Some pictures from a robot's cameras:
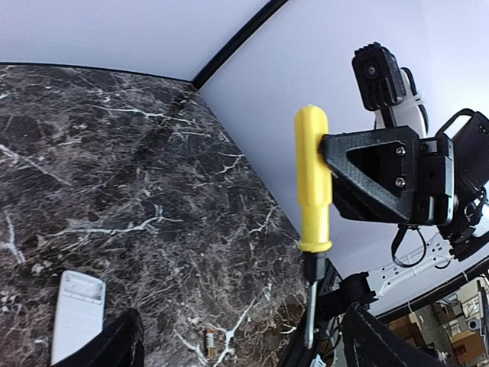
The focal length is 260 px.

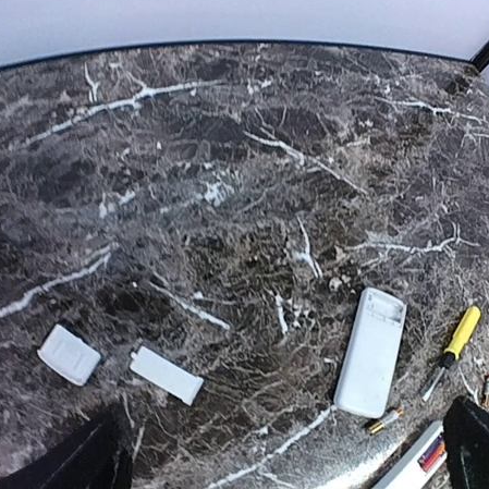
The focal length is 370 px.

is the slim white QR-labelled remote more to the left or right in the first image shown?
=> left
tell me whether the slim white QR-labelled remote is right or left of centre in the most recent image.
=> right
